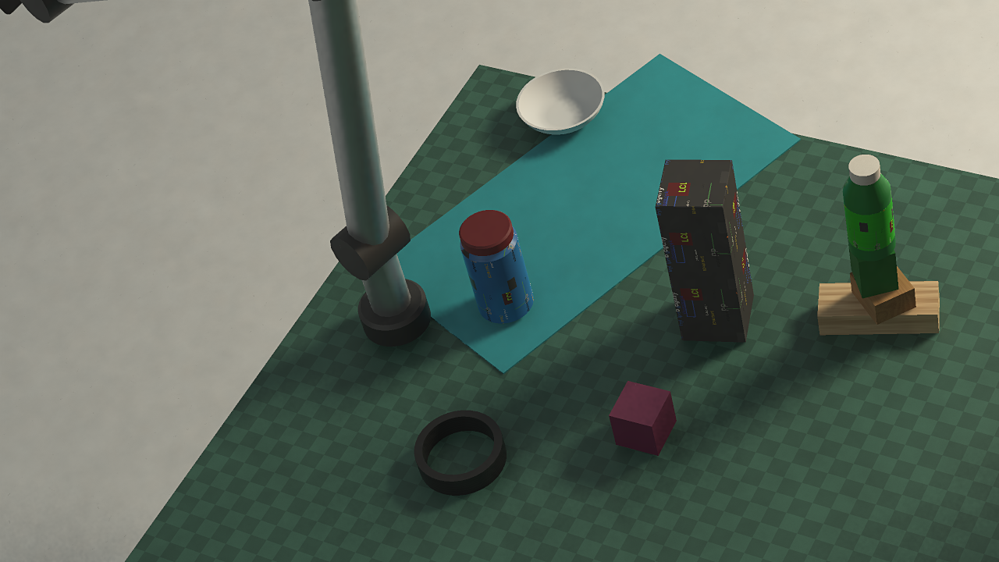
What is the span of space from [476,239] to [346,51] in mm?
335

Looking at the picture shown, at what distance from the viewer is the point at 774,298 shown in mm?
2398

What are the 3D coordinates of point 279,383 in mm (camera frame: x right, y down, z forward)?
(-241, 112, 2452)

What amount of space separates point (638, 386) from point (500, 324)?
21.9 centimetres

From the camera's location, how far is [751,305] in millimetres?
2391

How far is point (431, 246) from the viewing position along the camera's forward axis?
254.7 centimetres

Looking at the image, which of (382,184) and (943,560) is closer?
(943,560)

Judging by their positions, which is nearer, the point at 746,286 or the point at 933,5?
the point at 746,286

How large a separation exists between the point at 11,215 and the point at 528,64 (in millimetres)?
881

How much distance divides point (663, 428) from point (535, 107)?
0.534 metres

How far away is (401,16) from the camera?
3816mm

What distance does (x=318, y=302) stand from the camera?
2524 mm

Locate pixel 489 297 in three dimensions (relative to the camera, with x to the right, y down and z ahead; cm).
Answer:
(-1.0, 1.8, 241.0)

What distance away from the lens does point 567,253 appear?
2.499m

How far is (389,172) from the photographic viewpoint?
3.559 m

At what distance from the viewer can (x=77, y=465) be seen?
3.265 meters
